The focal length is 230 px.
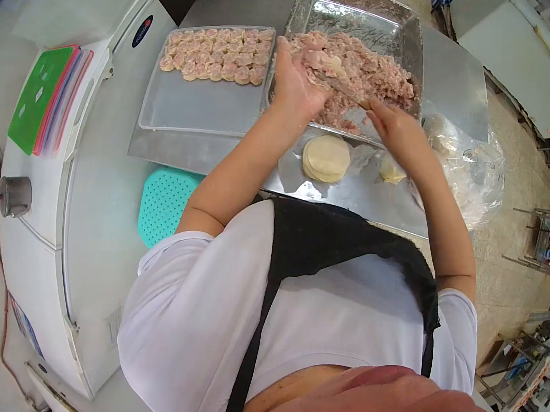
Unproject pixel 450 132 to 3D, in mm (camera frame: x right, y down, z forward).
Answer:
(412, -178, 395)

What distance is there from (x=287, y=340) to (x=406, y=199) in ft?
1.61

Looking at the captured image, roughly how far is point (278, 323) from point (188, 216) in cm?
21.6

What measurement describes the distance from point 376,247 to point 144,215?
815 mm

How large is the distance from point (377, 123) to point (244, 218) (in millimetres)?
244

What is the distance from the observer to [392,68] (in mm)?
384

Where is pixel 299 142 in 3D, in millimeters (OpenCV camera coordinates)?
(52, -131, 458)

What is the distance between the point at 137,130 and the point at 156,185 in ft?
0.97

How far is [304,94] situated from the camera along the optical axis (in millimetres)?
280

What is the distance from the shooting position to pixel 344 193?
49.2 cm

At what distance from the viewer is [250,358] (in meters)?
0.14

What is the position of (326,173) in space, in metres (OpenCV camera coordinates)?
(0.101, -0.063, 0.436)

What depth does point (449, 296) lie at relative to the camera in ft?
0.74

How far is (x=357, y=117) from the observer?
473mm

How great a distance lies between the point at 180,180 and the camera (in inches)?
29.55

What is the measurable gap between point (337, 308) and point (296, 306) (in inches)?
1.52

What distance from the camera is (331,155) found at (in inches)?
17.12

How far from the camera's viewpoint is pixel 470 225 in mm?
421
